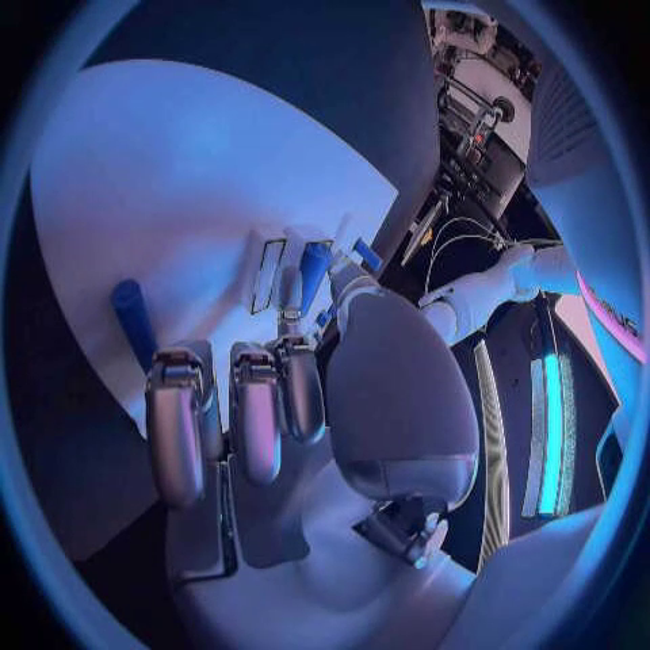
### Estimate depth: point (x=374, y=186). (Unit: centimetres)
19.4 cm

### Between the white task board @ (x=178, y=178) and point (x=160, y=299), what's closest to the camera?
The white task board @ (x=178, y=178)

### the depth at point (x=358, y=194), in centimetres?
17.9 cm

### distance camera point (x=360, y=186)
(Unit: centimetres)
17.3 cm

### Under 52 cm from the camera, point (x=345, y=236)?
Yes

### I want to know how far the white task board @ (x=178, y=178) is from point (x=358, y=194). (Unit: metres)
0.174 m

